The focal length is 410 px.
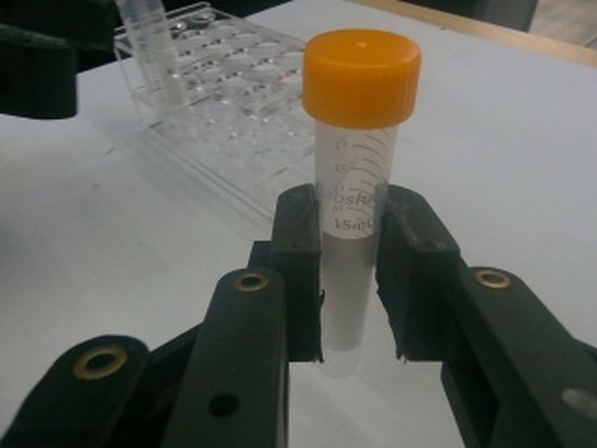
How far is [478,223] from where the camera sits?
0.23 meters

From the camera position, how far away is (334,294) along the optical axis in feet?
0.33

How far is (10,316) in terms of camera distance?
0.21 meters

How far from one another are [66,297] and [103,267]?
0.90 inches

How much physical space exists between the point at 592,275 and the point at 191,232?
0.22 meters

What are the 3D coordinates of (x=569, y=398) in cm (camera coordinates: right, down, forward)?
(3.2, 2.0, 4.6)

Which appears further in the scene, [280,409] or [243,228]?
[243,228]

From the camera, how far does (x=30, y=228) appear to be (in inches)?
9.98

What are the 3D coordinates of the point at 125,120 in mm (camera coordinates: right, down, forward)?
(-141, -85, 338)

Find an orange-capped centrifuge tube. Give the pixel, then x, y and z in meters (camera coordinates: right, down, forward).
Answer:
(353, 176), at (0.010, -0.008, 0.072)

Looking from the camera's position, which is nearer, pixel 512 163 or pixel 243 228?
pixel 243 228

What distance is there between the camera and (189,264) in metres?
0.22

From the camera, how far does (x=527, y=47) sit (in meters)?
0.44

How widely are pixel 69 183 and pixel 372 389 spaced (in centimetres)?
23.9

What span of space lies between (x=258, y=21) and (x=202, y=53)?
27.3 cm

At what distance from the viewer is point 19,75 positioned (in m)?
0.12

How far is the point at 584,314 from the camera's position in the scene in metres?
0.18

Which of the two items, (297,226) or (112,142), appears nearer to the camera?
(297,226)
